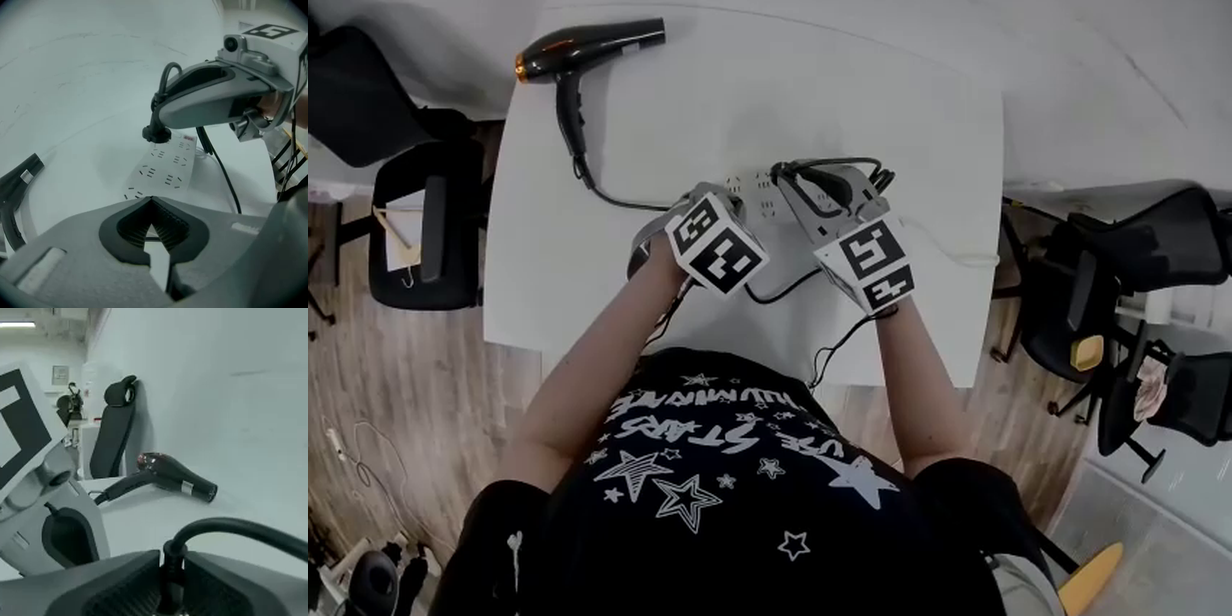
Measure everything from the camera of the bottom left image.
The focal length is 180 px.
From the lens, the spot at (35, 539) is about 12.0 cm away.
The spot at (87, 338) is more remote from the camera than the spot at (151, 530) by 347.3 cm.
The camera sees the spot at (91, 504) at a depth of 17.5 cm.
